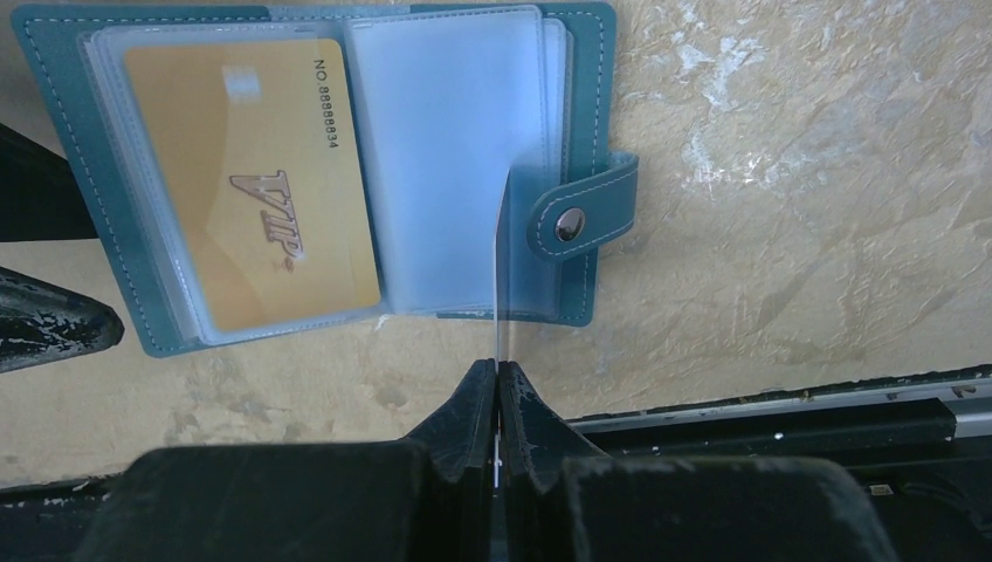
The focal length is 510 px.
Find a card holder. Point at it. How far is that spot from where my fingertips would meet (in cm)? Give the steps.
Where the fingertips would meet: at (498, 378), depth ≈ 14.8 cm
Card holder: at (442, 137), depth ≈ 15.4 cm
Forward = object depth - fingertip depth = 15.4 - 14.8 = 0.6 cm
Right of the fingertips ≈ -1.7 cm
Down from the fingertips ≈ -7.2 cm
Total distance = √(forward² + right² + down²) = √(0.6² + (-1.7)² + (-7.2)²) = 7.4 cm
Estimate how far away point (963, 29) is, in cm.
13.6
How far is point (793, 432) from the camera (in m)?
0.197
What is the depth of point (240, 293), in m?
0.161
